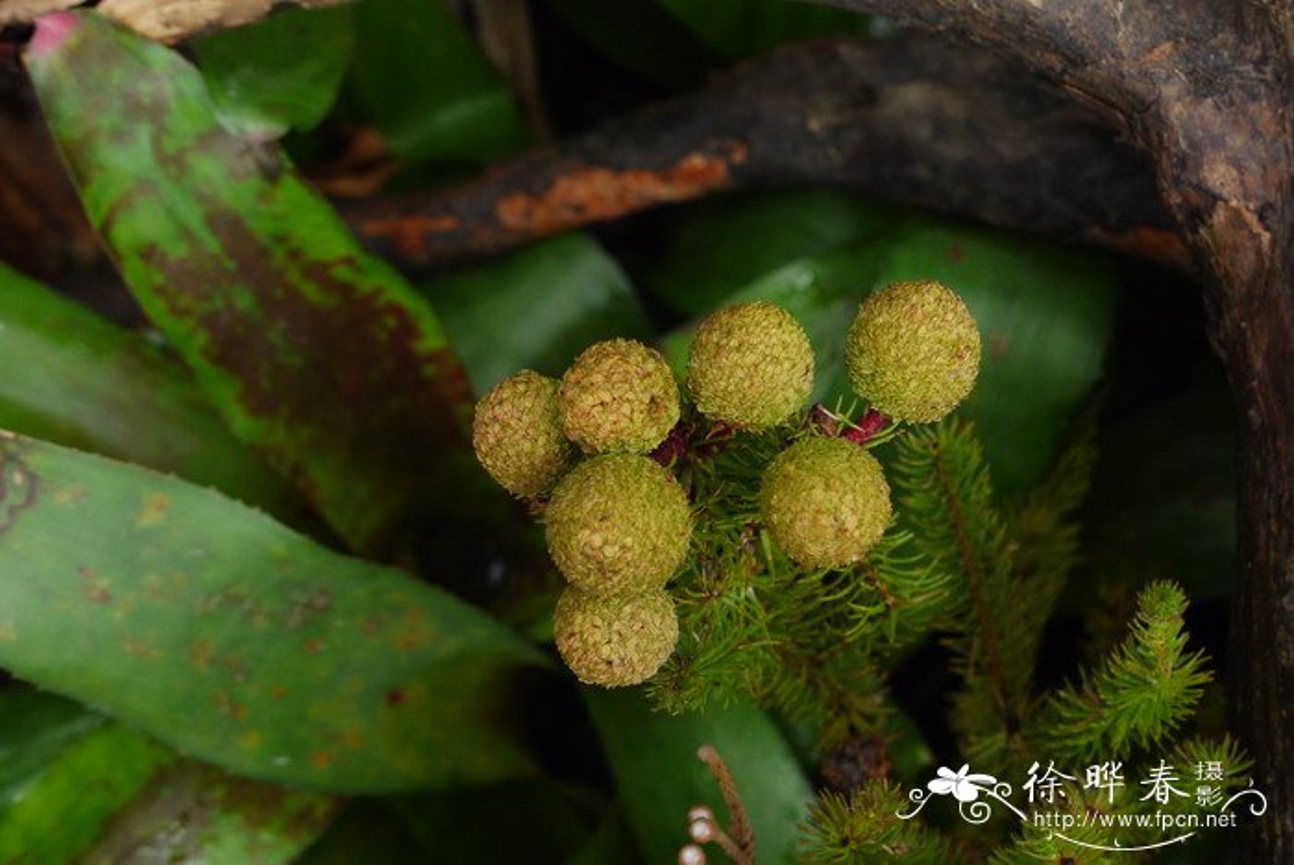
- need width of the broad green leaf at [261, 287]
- 2.8 centimetres
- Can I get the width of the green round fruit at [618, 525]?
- Around 1.4 centimetres, I'd say.
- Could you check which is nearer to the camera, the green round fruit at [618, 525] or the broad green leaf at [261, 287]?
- Going with the green round fruit.
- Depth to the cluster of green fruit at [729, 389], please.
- Somewhere near 19.9 centimetres.
